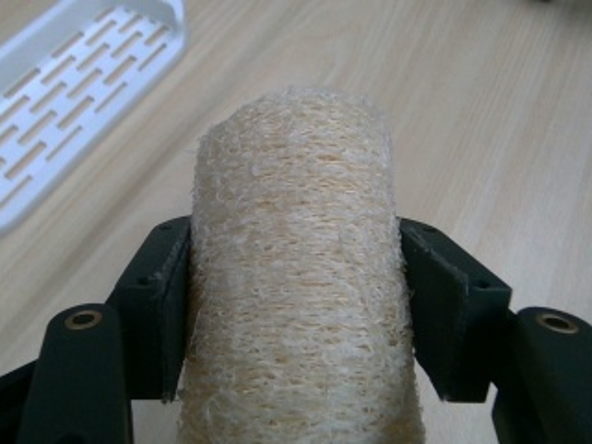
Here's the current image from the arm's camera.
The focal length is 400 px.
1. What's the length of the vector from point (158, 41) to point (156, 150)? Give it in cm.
6.8
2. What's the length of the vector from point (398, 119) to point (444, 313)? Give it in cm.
13.7
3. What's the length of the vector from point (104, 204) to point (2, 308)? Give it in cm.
5.4
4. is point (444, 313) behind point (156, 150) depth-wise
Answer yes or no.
No.
